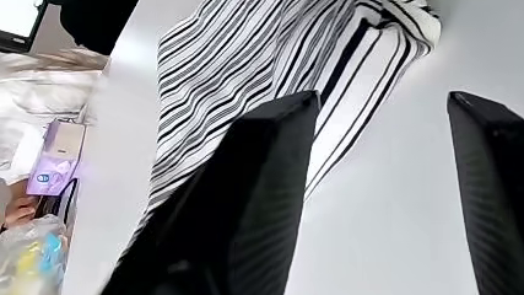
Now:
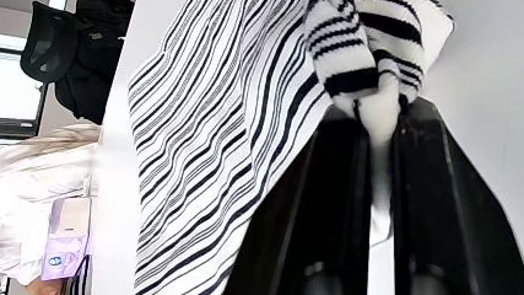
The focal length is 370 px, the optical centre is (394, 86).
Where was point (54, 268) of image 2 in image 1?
[40, 184]
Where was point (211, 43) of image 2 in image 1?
[246, 16]
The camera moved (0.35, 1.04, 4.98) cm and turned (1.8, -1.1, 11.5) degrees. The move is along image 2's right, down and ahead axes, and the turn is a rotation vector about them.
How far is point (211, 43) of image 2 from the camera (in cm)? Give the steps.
Match in image 1: (246, 16)
Lens distortion: small
With the camera's turn undone = (246, 16) rotated by (-1.8, 1.1, -11.5) degrees = (245, 58)
Disparity in x = 245 - 211 = 34 px
Pixels from centre = 245 - 394 = -149 px
Depth = (focal length × move right - pixels from centre × move ahead) / disparity = (370 × 0.35 - (-149) × 4.98) / 34 = (129.5 - (-742.02)) / 34 = 871.52 / 34 = 25.6 cm
